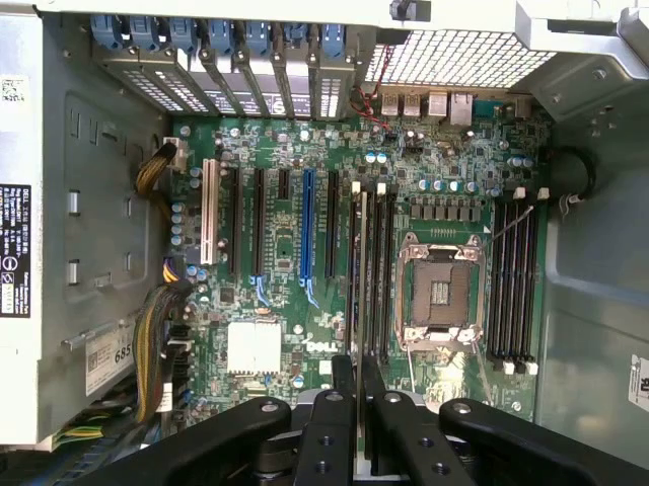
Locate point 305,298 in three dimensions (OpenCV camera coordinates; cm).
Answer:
(-1.5, 4.4, 34.4)

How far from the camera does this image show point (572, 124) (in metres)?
0.307

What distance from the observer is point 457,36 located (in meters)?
0.222

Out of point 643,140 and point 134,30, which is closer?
point 134,30

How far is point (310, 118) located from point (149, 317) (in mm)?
200

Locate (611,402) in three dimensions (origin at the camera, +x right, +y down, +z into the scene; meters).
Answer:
(0.193, 0.104, 0.264)

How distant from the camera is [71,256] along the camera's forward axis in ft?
0.710

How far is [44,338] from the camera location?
198 millimetres

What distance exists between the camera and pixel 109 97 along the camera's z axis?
0.806ft

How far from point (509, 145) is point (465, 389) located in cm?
21.5

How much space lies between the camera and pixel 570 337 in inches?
12.22

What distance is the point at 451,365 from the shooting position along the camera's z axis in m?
0.346

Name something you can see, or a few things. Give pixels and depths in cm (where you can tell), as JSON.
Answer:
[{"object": "ram", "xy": [358, 293]}, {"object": "socket", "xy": [437, 293], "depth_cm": 34.4}]

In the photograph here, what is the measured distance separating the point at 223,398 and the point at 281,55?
0.276 metres

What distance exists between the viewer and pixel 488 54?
24.3 cm

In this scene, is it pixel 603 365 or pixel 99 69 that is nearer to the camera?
pixel 99 69

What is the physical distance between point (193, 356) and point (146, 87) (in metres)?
0.217
